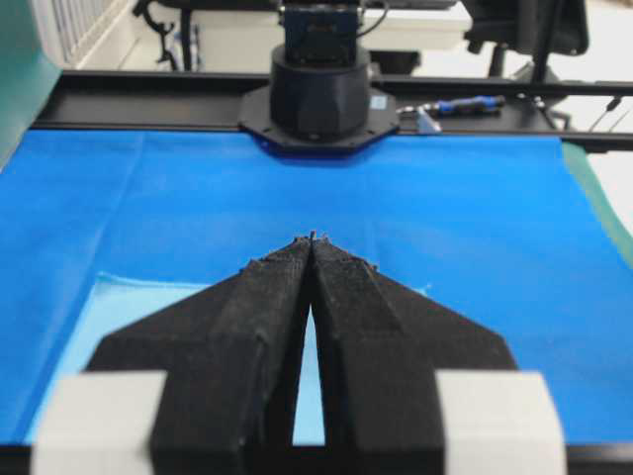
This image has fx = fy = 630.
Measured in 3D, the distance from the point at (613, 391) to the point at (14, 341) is 8.7 cm.
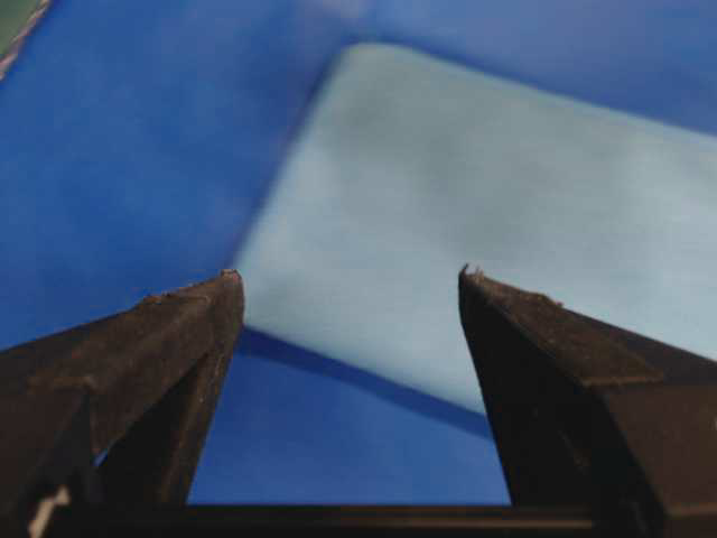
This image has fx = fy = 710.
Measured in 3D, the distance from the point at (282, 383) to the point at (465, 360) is 6.3 cm.
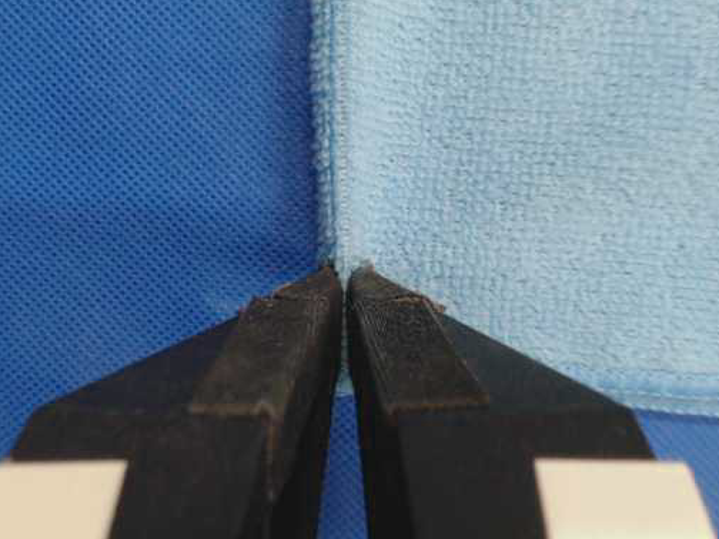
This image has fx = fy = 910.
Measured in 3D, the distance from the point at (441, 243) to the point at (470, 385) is 6.0 cm.
